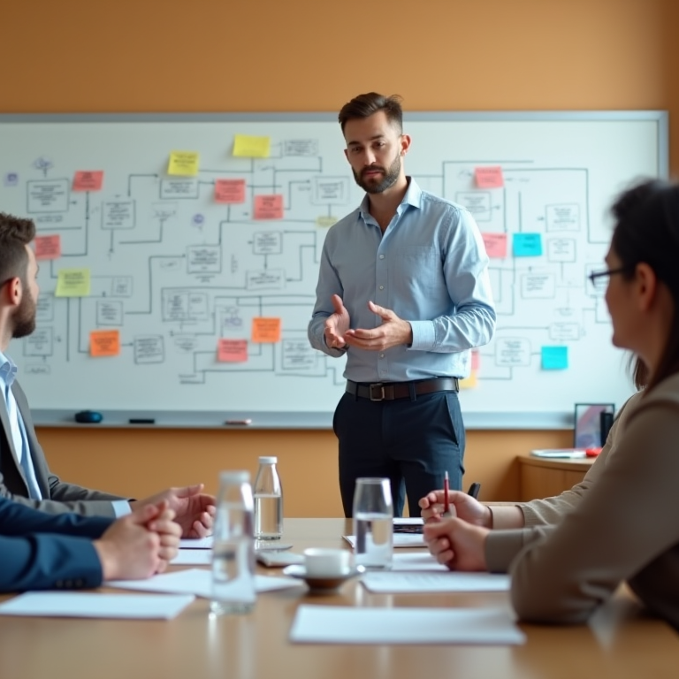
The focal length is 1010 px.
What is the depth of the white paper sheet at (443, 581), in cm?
155.3
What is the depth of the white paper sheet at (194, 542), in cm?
199.0
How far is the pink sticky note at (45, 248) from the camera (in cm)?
443.8
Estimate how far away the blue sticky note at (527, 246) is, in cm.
434.0
